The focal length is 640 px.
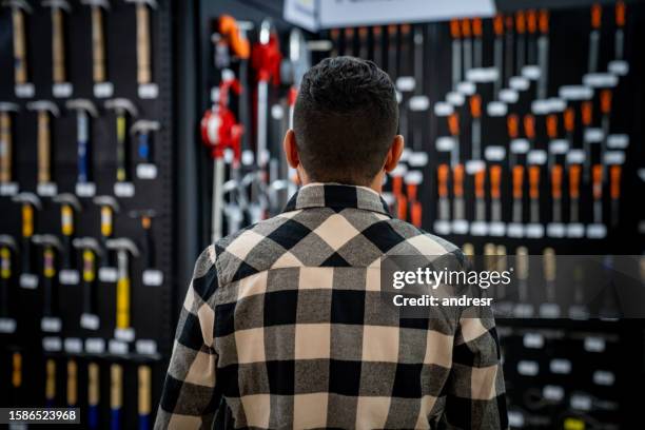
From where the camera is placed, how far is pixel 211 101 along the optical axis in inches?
136

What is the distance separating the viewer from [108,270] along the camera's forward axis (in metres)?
3.39

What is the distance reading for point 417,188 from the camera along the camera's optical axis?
454 centimetres

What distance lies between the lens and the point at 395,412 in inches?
47.8

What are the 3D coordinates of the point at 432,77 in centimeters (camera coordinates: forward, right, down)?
(448, 78, -97)

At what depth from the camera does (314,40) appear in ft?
15.7

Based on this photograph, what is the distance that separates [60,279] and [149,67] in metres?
1.25

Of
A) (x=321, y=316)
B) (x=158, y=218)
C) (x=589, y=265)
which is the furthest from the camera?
(x=589, y=265)

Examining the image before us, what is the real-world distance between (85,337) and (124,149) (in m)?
1.04

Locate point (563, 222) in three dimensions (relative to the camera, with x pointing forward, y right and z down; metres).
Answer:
(4.23, 1.60, 0.05)

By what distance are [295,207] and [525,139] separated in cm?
337

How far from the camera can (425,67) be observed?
178 inches

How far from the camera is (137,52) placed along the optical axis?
10.9ft

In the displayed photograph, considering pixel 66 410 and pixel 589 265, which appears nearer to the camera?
pixel 66 410

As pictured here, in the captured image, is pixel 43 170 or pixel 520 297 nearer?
pixel 43 170

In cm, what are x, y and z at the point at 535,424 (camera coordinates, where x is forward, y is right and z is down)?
(419, 141, 138)

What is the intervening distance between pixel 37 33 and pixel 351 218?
296 cm

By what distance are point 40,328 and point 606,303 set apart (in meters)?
3.47

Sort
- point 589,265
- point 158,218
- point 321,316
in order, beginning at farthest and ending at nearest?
point 589,265, point 158,218, point 321,316

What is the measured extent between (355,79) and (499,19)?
349 cm

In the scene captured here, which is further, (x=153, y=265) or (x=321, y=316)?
(x=153, y=265)

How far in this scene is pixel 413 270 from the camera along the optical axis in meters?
1.23

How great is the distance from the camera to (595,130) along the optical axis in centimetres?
414
